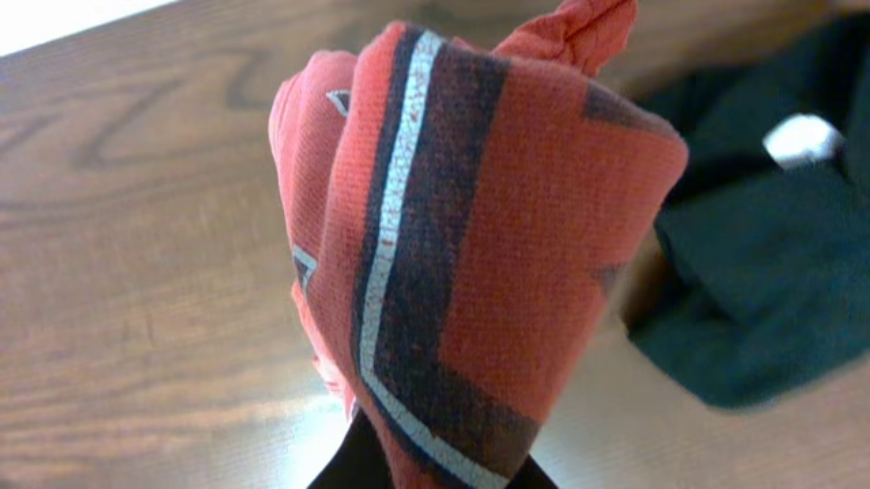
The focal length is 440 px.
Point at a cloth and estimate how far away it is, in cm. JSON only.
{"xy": [759, 319], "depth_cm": 26.4}
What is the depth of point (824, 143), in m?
0.242
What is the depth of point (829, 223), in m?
0.242
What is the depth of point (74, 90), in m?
0.363
